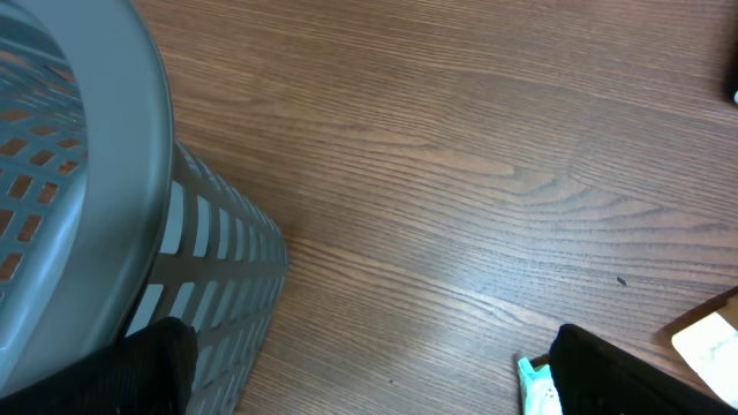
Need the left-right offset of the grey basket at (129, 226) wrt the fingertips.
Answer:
52 millimeters to the left, more or less.
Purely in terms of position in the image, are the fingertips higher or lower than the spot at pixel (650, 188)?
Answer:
In the image, the fingertips appear lower than the spot at pixel (650, 188).
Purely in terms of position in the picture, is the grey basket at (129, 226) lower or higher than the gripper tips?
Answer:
The grey basket at (129, 226) is higher in the picture.
